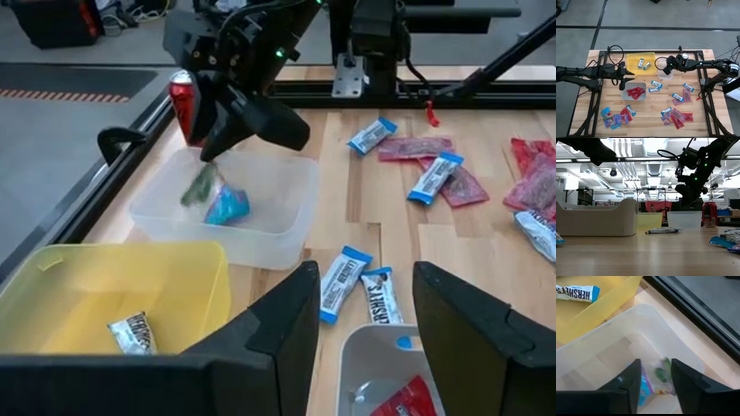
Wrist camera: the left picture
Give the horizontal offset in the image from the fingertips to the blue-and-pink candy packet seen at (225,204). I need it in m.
Just about 0.140 m to the left.
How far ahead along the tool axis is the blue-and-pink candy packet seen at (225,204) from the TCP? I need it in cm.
Around 32.5 cm to go.
